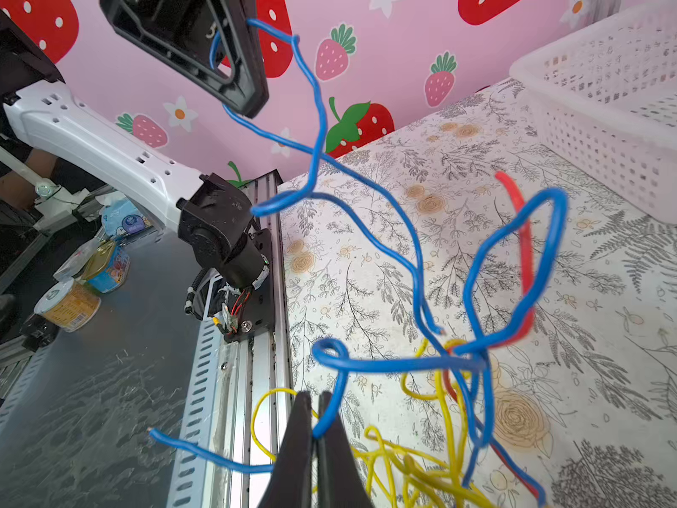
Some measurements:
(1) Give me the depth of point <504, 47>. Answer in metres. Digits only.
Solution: 0.606
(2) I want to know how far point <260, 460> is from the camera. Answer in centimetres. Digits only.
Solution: 26.4
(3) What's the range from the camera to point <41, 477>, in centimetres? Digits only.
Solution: 31.6
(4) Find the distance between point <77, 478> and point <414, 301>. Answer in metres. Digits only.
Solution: 0.420
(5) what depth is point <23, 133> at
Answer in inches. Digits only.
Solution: 10.4
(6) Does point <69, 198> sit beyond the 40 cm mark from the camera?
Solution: Yes.
